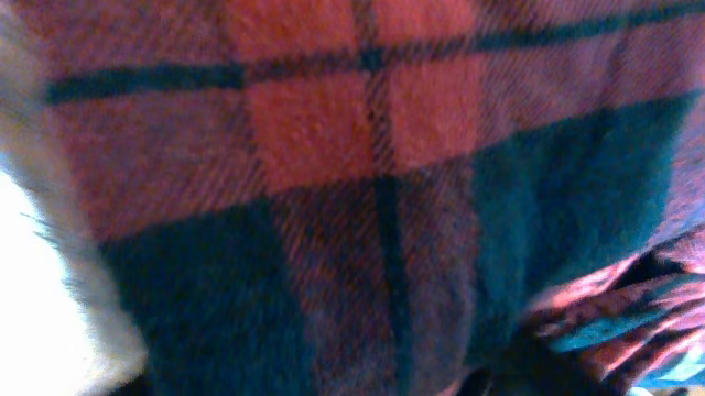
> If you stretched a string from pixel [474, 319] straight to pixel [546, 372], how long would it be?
18 mm.
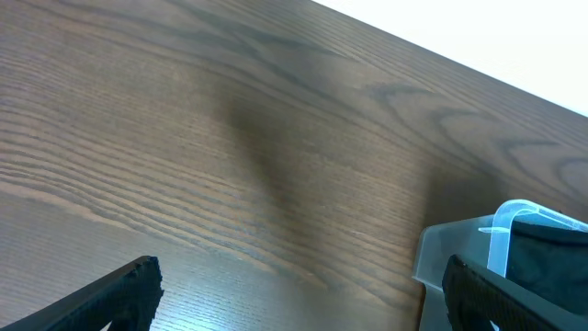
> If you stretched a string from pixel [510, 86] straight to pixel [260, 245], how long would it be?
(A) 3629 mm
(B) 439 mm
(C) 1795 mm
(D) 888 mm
B
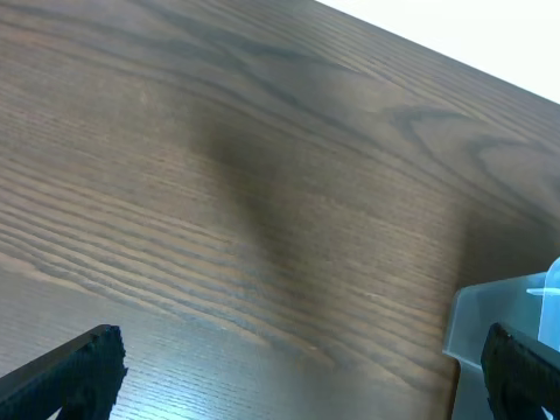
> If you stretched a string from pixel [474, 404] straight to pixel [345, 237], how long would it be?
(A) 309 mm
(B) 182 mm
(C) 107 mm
B
